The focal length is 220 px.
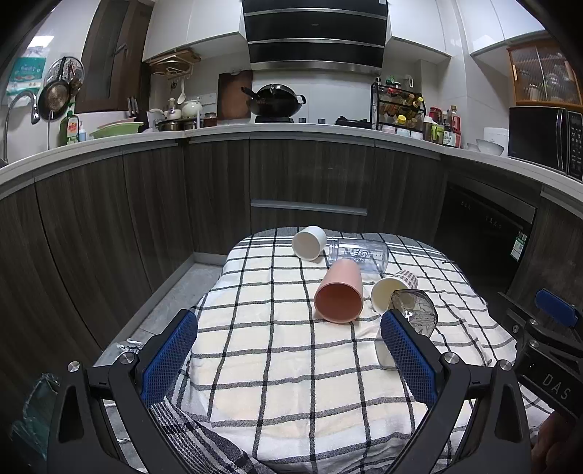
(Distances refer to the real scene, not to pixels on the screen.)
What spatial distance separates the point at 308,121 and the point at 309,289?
54.79 inches

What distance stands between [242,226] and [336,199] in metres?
0.518

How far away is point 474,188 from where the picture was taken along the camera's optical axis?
65.1 centimetres

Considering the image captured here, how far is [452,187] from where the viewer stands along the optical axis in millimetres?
837

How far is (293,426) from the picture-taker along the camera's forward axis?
18.2 cm

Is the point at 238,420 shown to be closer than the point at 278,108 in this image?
Yes

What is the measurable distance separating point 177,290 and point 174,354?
1.214 meters

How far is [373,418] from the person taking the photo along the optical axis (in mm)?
184

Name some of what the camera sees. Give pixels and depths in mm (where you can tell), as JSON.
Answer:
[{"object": "floor", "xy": [171, 303], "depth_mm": 1035}, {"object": "clear plastic cup", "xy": [357, 253]}, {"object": "white cup", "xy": [309, 243], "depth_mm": 490}, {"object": "pink cup", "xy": [339, 292], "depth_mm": 345}, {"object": "plaid paper cup", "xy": [381, 294], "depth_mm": 341}]

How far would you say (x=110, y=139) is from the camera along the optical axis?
0.537 meters

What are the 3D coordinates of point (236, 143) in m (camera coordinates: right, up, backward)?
(-0.260, 0.519, -1.003)

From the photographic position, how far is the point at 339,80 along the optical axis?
1.220 m

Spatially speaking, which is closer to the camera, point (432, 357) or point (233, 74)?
point (432, 357)

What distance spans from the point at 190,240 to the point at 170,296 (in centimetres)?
36.7

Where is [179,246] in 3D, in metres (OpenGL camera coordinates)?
(-0.615, 0.009, -1.156)

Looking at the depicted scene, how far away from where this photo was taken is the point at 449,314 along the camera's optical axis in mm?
329

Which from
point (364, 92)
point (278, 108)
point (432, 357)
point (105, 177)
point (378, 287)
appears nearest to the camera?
point (432, 357)

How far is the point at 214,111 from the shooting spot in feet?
4.638
